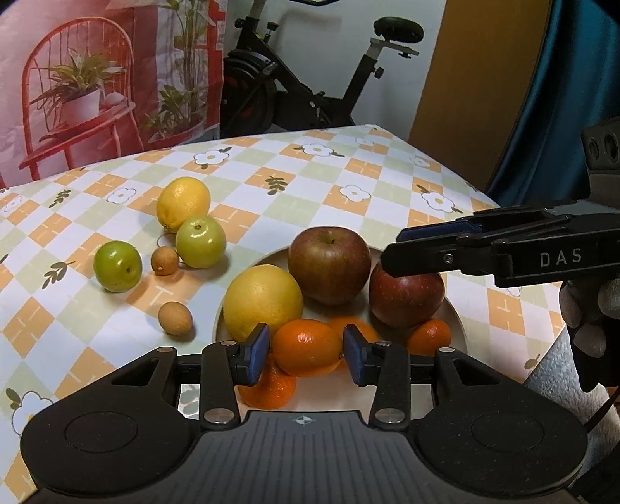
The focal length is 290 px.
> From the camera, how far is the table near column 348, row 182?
15.9 inches.
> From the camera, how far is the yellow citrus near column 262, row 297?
7.0 inches.
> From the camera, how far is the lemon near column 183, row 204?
10.2 inches.
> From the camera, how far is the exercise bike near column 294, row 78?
43.2 inches.
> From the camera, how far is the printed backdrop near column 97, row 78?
21.9 inches.
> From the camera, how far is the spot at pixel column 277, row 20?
44.3 inches.
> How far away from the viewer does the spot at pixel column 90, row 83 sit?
21.4 inches.
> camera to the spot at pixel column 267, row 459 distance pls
1.8 inches.
